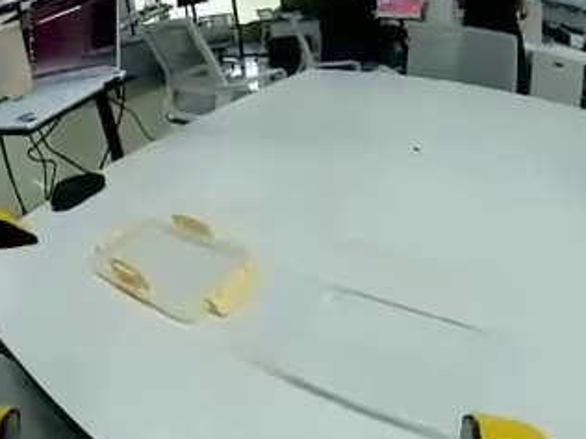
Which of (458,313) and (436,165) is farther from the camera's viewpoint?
(436,165)

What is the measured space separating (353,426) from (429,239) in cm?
23.5

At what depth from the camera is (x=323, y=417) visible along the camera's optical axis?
248mm

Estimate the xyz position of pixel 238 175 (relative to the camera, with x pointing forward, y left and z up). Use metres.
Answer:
(0.581, 0.082, 0.067)

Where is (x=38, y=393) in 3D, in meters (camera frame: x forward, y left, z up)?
(0.270, 0.222, -0.159)

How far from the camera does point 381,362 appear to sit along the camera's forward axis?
0.938 ft

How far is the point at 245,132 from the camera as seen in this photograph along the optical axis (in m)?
0.748

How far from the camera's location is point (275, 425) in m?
0.245

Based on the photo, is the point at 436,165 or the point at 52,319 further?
the point at 436,165

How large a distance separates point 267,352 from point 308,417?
0.227 feet

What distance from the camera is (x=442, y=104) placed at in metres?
0.841

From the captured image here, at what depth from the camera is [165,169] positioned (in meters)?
0.627

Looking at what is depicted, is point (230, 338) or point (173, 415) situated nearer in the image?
point (173, 415)

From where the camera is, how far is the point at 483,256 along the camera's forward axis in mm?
382

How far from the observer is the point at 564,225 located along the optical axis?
41.5 centimetres

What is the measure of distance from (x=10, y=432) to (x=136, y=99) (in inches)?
193.70

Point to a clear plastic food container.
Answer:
(178, 267)

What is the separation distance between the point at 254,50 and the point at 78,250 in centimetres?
517.9
